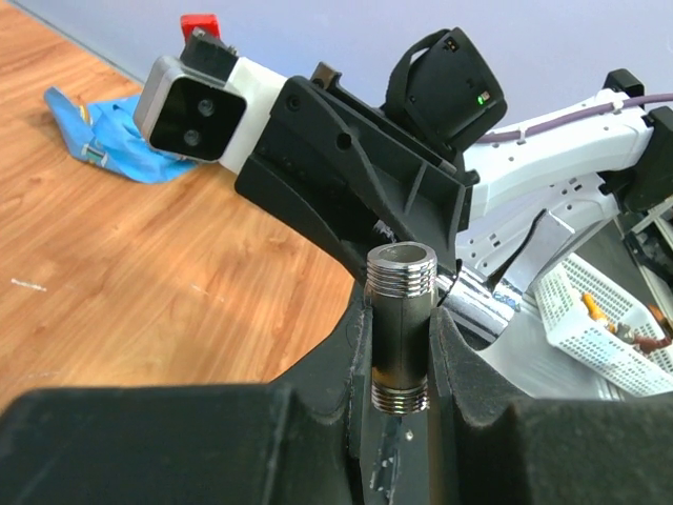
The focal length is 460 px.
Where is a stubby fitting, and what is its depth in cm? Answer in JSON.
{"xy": [402, 263], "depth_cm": 12.3}
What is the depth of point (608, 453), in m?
0.032
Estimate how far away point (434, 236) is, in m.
0.199
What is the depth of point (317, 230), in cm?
21.1
